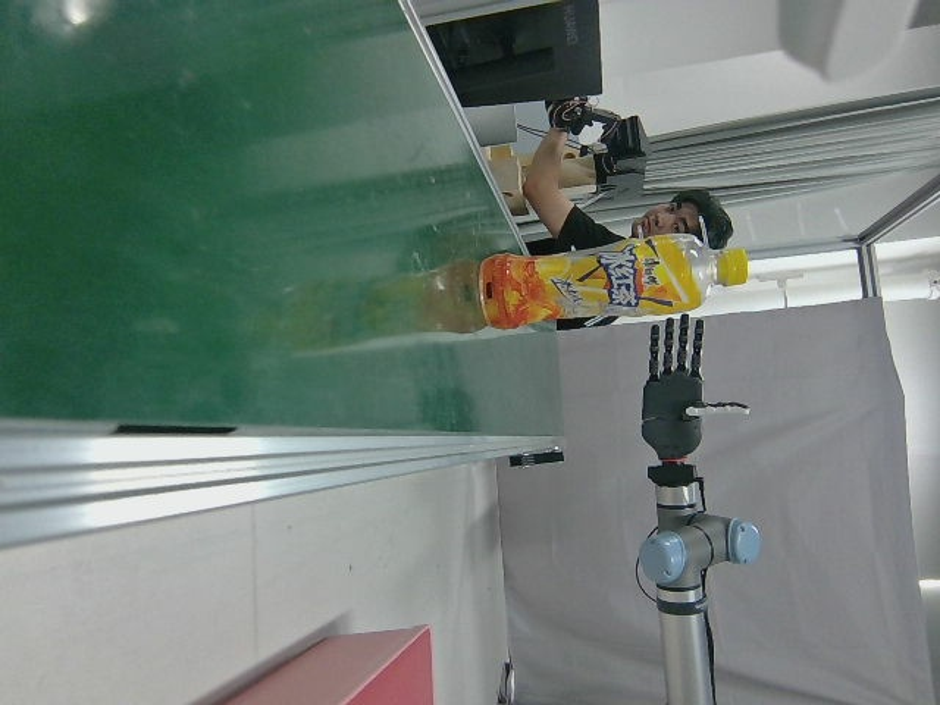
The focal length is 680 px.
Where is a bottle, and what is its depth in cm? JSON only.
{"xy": [661, 275], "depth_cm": 55.2}
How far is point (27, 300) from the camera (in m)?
0.12
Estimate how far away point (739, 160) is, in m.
2.73
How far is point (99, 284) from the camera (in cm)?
13.4
